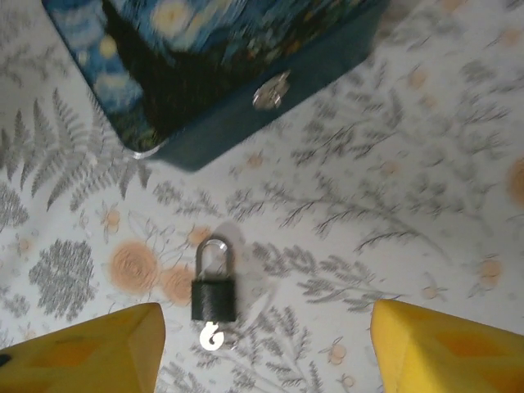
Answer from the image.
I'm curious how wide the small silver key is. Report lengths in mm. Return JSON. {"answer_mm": 18}
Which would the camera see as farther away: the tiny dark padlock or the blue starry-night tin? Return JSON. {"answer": "tiny dark padlock"}
